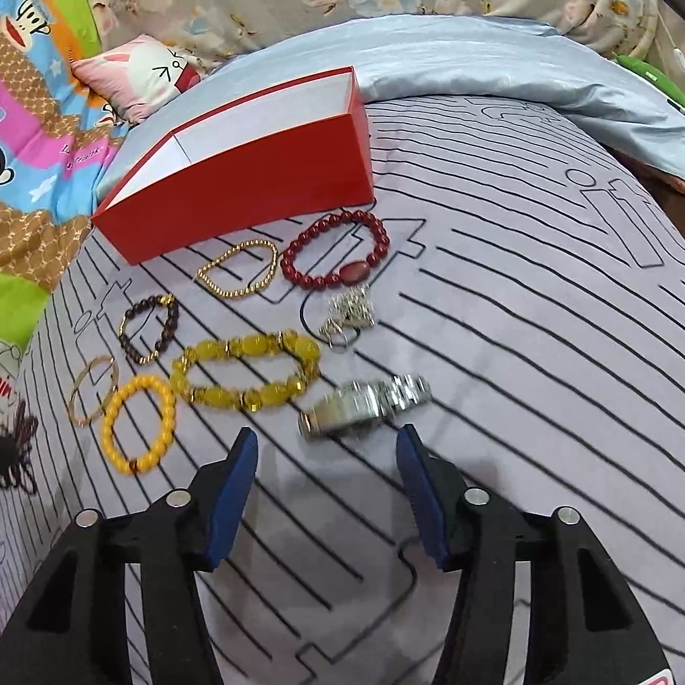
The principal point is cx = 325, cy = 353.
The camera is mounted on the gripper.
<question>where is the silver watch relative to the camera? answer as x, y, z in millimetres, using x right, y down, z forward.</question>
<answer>(12, 18, 123)</answer>
